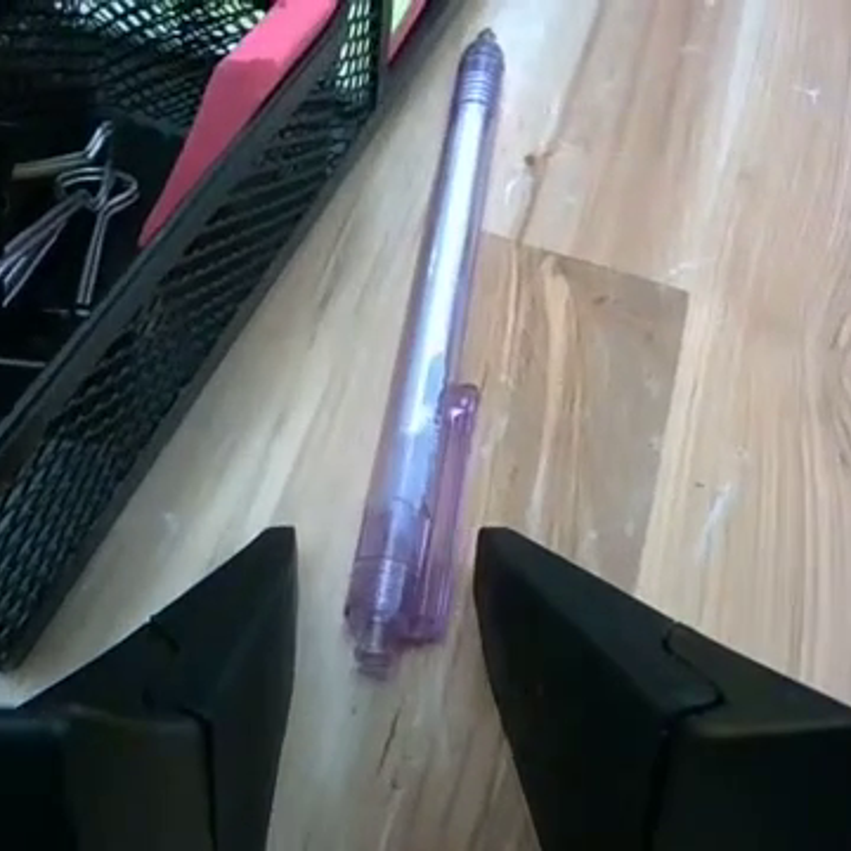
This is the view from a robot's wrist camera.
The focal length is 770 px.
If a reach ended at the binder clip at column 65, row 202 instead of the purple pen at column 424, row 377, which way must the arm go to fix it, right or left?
Right.

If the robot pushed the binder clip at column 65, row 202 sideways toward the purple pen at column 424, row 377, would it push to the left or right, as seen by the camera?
Right.

